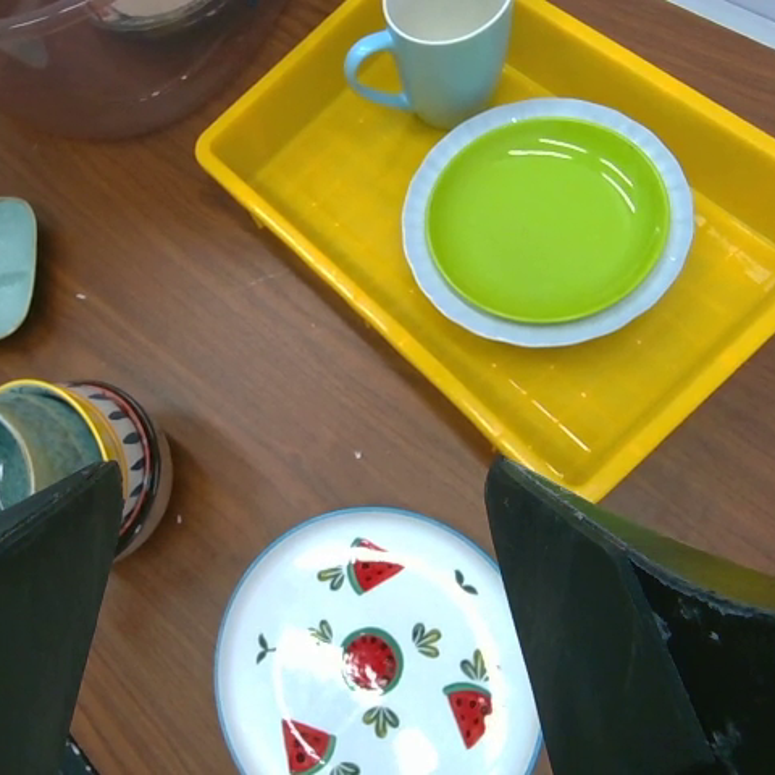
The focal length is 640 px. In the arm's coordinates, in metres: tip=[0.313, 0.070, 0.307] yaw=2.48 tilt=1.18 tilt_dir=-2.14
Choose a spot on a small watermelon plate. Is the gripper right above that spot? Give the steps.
Small watermelon plate: pixel (368, 653)
Where the gripper would land: (408, 546)
Offset right in the picture ≈ -0.028 m
Offset up in the picture ≈ -0.066 m
Picture right, in the arm's axes = (cos(yaw), sin(yaw)) = (cos(2.48), sin(2.48)) = (-0.789, 0.614)
Picture up, in the arm's axes = (-sin(yaw), cos(yaw)) = (-0.614, -0.789)
Move = offset right · picture right + offset up · picture up = -0.028 · (-0.789, 0.614) + (-0.066) · (-0.614, -0.789) = (0.063, 0.035) m
New position = tip + move = (0.313, 0.070) + (0.063, 0.035) = (0.376, 0.105) m
Distance to move = √(0.063² + 0.035²) = 0.072 m
Lined up (within 0.02 m)? 0.072 ≥ 0.02, so no
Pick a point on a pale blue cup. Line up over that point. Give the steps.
Pale blue cup: pixel (448, 44)
Where the gripper would land: (408, 546)
Offset right in the picture ≈ 0.047 m
Offset up in the picture ≈ 0.299 m
Picture right, in the arm's axes = (cos(yaw), sin(yaw)) = (cos(2.48), sin(2.48)) = (-0.789, 0.614)
Picture up, in the arm's axes = (-sin(yaw), cos(yaw)) = (-0.614, -0.789)
Move = offset right · picture right + offset up · picture up = 0.047 · (-0.789, 0.614) + 0.299 · (-0.614, -0.789) = (-0.221, -0.207) m
New position = tip + move = (0.313, 0.070) + (-0.221, -0.207) = (0.092, -0.137) m
Distance to move = √((-0.221)² + (-0.207)²) = 0.303 m
Lined up already (within 0.02 m)? 0.303 ≥ 0.02, so no
